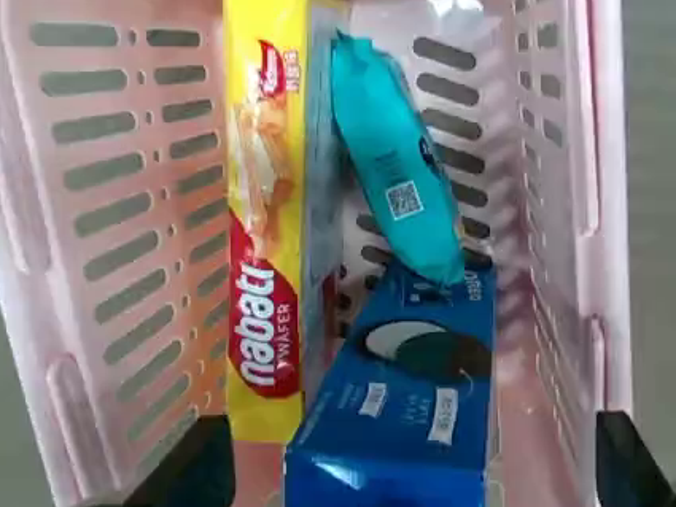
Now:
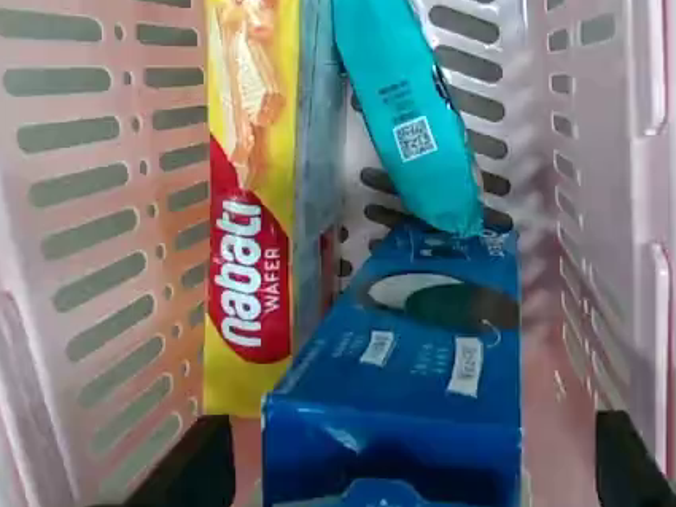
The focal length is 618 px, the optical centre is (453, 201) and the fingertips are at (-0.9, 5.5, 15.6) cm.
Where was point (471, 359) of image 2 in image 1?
[448, 410]
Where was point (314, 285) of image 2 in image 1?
[318, 326]
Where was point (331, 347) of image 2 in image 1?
[336, 399]
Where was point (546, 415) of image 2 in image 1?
[520, 432]
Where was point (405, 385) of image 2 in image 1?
[395, 435]
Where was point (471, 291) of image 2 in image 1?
[451, 340]
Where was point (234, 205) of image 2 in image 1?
[251, 270]
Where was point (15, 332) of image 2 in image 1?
[76, 384]
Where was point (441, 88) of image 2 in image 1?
[427, 155]
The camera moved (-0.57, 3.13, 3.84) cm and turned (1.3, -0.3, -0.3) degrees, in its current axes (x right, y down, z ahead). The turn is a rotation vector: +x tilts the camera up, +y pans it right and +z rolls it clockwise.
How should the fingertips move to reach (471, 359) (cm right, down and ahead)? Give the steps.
Match in image 1: (448, 410)
Lens distortion: small
With the camera's turn undone = (448, 410) rotated by (-1.3, 0.3, 0.3) degrees = (450, 426)
Shift in y = 426 - 359 = 67 px
Pixels from centre = 426 - 201 = 225 px
Depth = (focal length × move down - pixels from centre × move ahead) / shift = (618 × 3.13 - 225 × 3.84) / 67 = (1934.34 - 864) / 67 = 1070.34 / 67 = 16.0 cm
Right of the camera = (x - centre x) × depth / focal length = (471 - 453) × 16.0 / 618 = 0.5 cm
Down from the camera = (y - centre y) × depth / focal length = (359 - 201) × 16.0 / 618 = 4.1 cm
Offset = (right, down, depth) - fingertips = (0.5, 4.1, 16.0) - (-0.9, 5.5, 15.6) = (1.4, -1.4, 0.4) cm
Between the fingers? maybe
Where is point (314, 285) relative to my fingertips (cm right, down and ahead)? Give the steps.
Match in image 1: (318, 326)
Lens distortion: small
With the camera's turn undone = (318, 326) rotated by (-1.3, 0.3, 0.3) degrees = (320, 340)
Shift in y = 340 - 285 = 55 px
Pixels from centre = 340 - 201 = 139 px
Depth = (focal length × move down - pixels from centre × move ahead) / shift = (618 × 3.13 - 139 × 3.84) / 55 = (1934.34 - 533.76) / 55 = 1400.58 / 55 = 25.5 cm
Right of the camera = (x - centre x) × depth / focal length = (314 - 453) × 25.5 / 618 = -5.7 cm
Down from the camera = (y - centre y) × depth / focal length = (285 - 201) × 25.5 / 618 = 3.5 cm
Offset = (right, down, depth) - fingertips = (-5.7, 3.5, 25.5) - (-0.9, 5.5, 15.6) = (-4.8, -2.0, 9.9) cm
Between the fingers? no
